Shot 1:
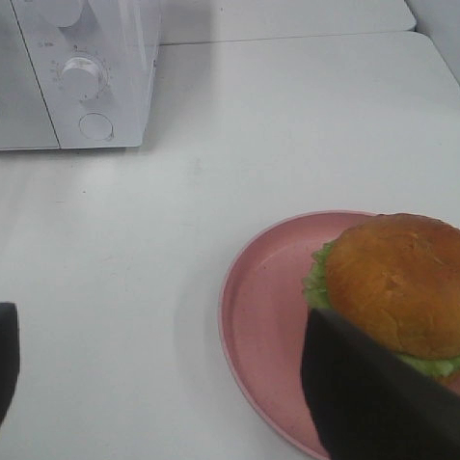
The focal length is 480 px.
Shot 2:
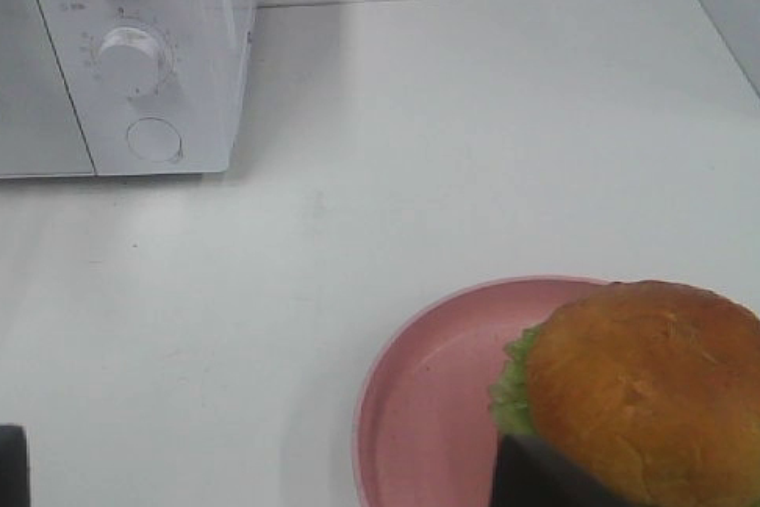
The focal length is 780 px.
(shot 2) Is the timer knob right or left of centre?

left

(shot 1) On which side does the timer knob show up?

left

